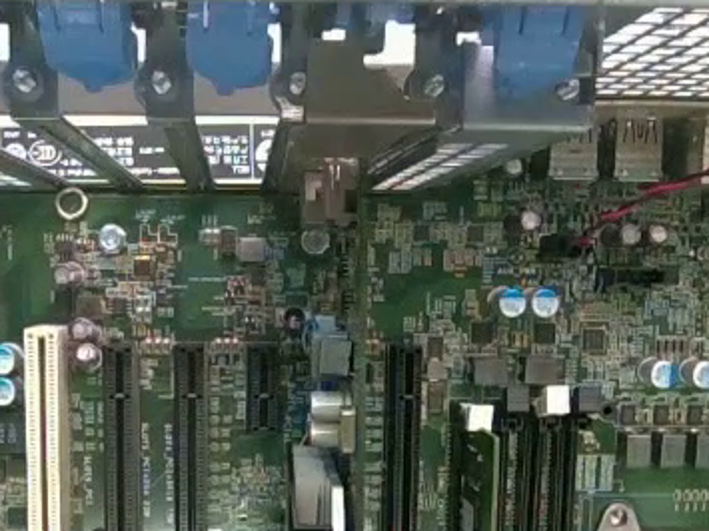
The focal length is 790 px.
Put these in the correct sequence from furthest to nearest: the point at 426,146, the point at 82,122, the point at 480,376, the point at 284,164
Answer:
1. the point at 480,376
2. the point at 284,164
3. the point at 426,146
4. the point at 82,122

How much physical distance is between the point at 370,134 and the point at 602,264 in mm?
131

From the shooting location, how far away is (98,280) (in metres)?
0.220

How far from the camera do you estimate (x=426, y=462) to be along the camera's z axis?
0.763 ft

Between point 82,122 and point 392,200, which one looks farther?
point 392,200

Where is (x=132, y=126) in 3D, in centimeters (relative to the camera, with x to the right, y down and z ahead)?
(-3.6, -2.3, 12.8)

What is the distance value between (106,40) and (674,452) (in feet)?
0.664

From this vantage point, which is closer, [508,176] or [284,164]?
[284,164]

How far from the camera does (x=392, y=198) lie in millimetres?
232

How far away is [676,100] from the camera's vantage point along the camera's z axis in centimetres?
20.7

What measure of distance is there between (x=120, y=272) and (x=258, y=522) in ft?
0.275

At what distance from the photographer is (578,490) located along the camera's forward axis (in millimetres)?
240

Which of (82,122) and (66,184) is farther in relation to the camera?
(66,184)

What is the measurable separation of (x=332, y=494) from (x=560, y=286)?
106 mm

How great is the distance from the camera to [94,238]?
0.220 metres

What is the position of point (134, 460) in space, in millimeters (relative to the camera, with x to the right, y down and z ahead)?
(-64, 57, 221)

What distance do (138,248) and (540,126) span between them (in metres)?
0.132

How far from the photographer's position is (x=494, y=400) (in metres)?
0.236

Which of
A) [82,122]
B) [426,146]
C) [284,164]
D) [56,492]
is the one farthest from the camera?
[56,492]

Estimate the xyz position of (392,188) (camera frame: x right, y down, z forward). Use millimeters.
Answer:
(10, -20, 218)

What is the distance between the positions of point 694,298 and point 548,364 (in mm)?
49

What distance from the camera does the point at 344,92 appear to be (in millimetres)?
120

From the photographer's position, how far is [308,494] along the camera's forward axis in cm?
16.7
